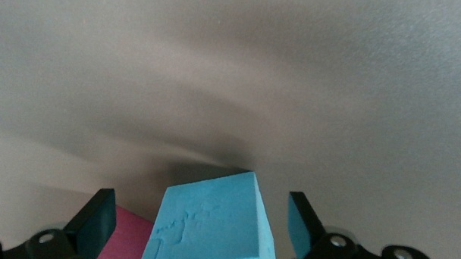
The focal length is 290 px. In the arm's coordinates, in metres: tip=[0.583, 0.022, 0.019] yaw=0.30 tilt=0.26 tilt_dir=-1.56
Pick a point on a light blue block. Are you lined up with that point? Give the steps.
Light blue block: at (211, 230)
Going straight down, the gripper lands at: (202, 206)
Gap right in the picture ≈ 0.007 m
Gap up in the picture ≈ -0.001 m
Picture right, in the arm's axes = (cos(yaw), sin(yaw)) = (cos(0.30), sin(0.30)) = (0.955, 0.296)
Picture up, in the arm's axes = (-sin(yaw), cos(yaw)) = (-0.296, 0.955)
Move = gap right · picture right + gap up · picture up = 0.007 · (0.955, 0.296) + (-0.001) · (-0.296, 0.955) = (0.007, 0.001) m
New position = tip + move = (0.583, 0.022) + (0.007, 0.001) = (0.590, 0.023) m
Length of the move = √(0.007² + 0.001²) = 0.007 m
Lined up (within 0.02 m)? 0.007 < 0.02, so yes
